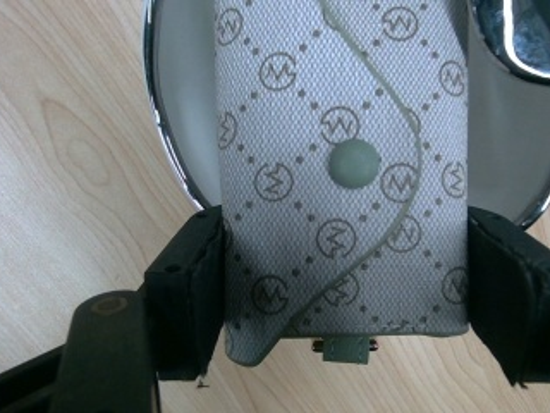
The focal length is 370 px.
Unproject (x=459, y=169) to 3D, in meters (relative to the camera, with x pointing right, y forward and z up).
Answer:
(0.041, 0.080, 0.008)

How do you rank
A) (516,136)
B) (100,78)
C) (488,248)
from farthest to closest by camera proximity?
(100,78) > (516,136) > (488,248)

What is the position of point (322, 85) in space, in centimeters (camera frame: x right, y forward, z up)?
(1.0, 7.9, 2.6)

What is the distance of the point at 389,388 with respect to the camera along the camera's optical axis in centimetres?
23.5

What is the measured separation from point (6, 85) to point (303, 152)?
0.163 metres

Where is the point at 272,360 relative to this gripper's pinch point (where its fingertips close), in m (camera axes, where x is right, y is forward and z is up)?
(-0.021, 0.110, -0.084)

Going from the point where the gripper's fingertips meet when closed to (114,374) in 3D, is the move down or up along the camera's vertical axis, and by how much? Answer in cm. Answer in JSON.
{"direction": "down", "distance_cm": 1.6}

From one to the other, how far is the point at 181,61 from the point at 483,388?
274mm

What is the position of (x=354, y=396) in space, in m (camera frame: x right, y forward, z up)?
(0.051, 0.233, -0.121)

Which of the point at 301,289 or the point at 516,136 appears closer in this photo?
the point at 301,289

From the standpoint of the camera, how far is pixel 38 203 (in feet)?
0.620

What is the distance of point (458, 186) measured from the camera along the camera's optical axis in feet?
0.263

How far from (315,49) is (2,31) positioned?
16.2 centimetres

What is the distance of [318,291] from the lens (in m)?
0.084

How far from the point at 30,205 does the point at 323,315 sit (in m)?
0.166

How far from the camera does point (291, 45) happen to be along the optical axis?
79 millimetres

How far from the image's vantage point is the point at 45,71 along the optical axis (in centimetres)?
17.7

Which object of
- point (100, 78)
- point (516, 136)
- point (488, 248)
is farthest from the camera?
point (100, 78)

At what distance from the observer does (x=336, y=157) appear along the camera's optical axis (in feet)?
0.262

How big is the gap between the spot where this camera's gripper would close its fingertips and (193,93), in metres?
0.068

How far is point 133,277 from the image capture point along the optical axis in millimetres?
201

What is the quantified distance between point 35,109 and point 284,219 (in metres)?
0.155

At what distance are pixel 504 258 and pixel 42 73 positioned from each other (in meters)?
0.197

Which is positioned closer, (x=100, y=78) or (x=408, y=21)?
(x=408, y=21)

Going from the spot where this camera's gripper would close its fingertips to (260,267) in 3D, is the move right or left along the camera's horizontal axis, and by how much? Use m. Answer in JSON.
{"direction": "left", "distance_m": 0.023}

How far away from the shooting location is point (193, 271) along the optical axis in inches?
2.77
